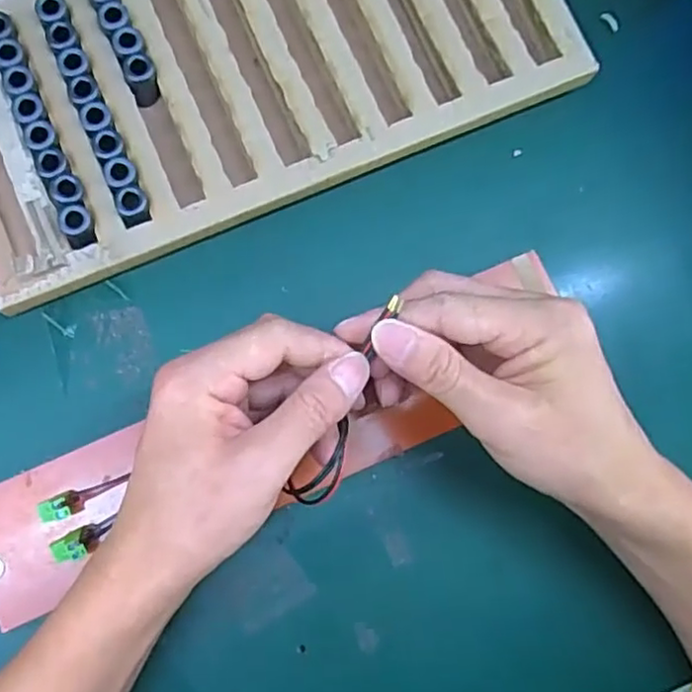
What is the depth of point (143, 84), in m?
0.359
